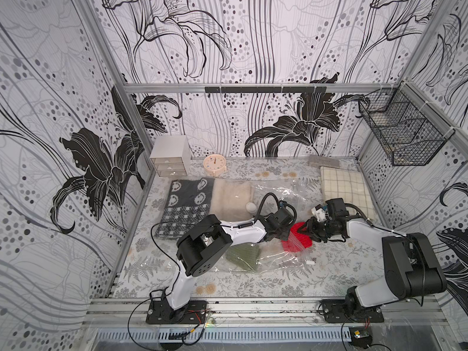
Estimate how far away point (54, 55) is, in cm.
61.6
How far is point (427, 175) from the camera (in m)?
0.82
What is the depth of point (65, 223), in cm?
66.5
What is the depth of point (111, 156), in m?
0.88
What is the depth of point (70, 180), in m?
0.68
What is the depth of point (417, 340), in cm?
69.9
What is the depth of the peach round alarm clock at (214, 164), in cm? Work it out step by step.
True size ≈ 12.2 cm
Opposite edges: (203, 164), (226, 164)
Apparent size = 226 − 203 = 23 px
Focal length ≈ 220 px
Depth = focal length × true size / apparent size = 220 × 12.2 / 23 = 116.7 cm
